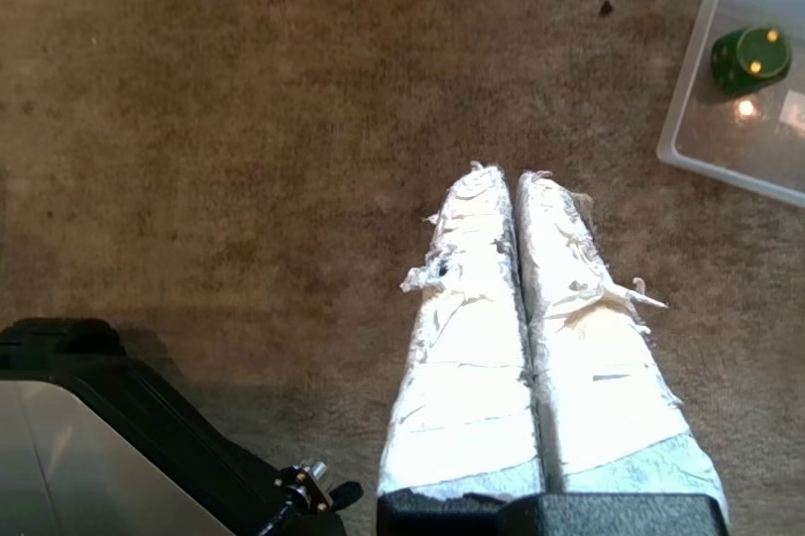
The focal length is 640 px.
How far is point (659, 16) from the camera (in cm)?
58.2
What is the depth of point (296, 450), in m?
0.583
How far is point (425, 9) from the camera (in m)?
0.587
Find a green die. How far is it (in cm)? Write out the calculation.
Location: (750, 58)
Edge pixels: (741, 30), (760, 88)
Size in pixels = √((760 - 741)² + (88 - 30)²) = 61 px
Physical size ≈ 5.1 cm
Depth = focal length · physical size / size in pixels = 640 · 5.1 / 61 = 53.5 cm
